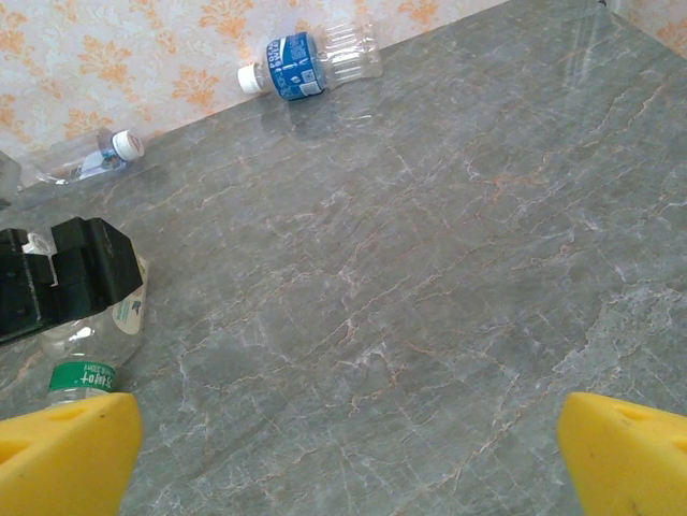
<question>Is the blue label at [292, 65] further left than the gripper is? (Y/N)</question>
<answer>Y</answer>
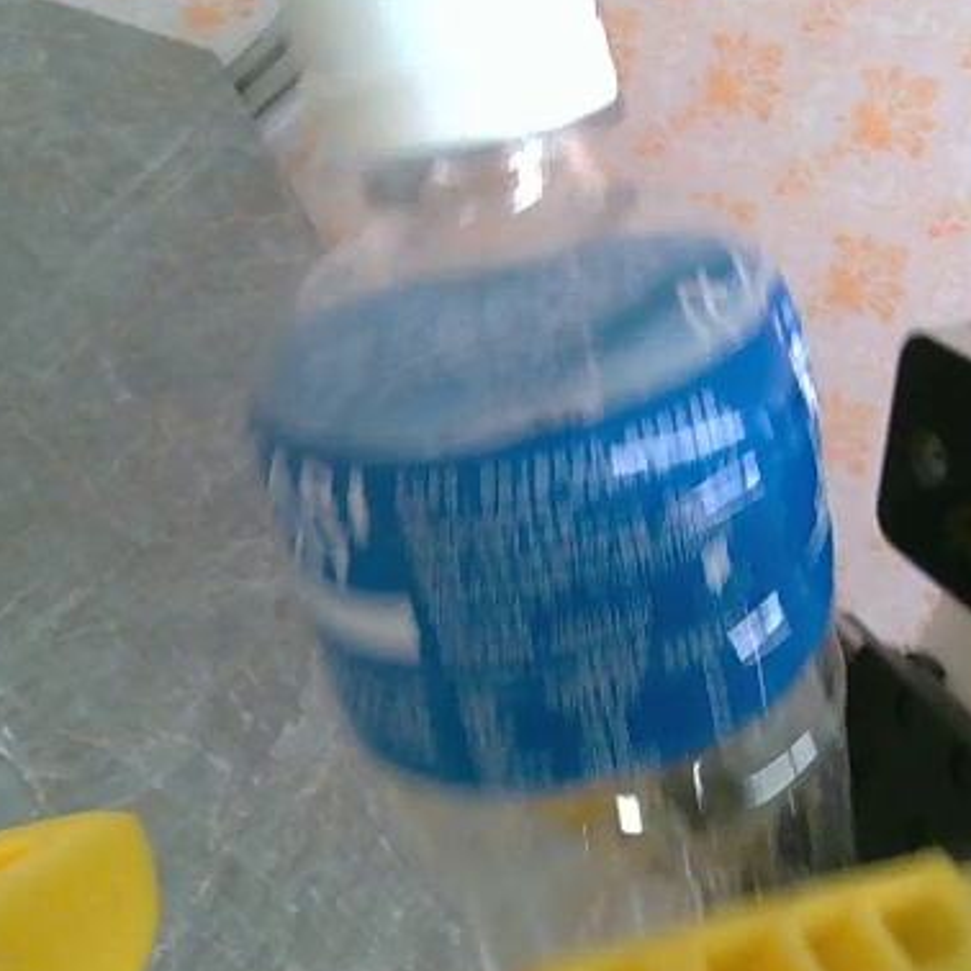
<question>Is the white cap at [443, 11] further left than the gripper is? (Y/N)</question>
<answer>Y</answer>
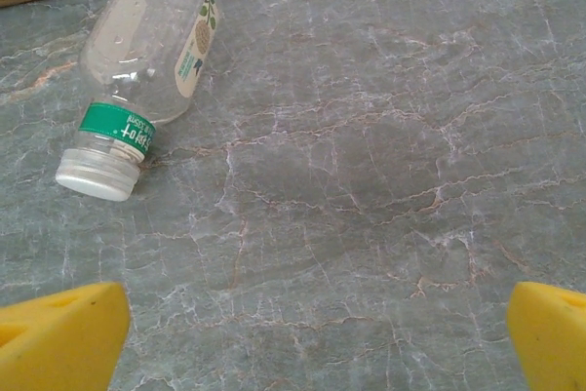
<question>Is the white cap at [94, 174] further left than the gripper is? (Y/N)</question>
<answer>Y</answer>
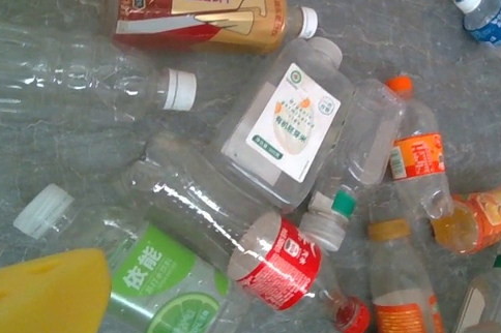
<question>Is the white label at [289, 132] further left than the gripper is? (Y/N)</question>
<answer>Y</answer>
